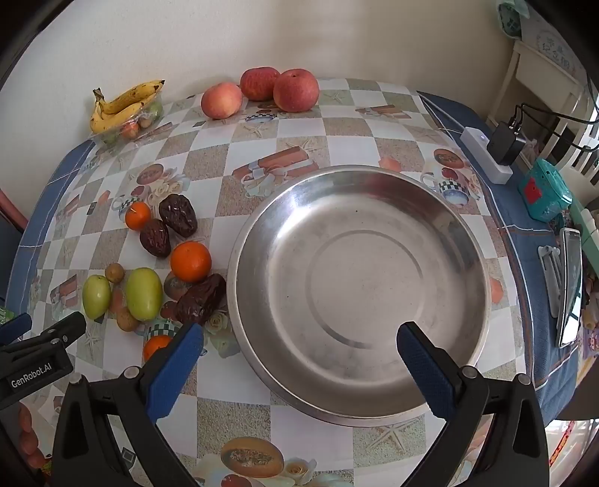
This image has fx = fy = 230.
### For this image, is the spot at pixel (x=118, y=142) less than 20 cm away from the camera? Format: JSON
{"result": false}

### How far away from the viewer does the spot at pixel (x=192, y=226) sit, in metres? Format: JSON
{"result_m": 0.223}

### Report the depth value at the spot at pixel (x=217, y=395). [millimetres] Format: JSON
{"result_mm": 163}

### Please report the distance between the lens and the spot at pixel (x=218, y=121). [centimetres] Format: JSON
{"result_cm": 33.2}

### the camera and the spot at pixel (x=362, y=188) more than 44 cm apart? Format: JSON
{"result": false}

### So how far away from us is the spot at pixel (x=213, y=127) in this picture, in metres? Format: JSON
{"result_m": 0.316}

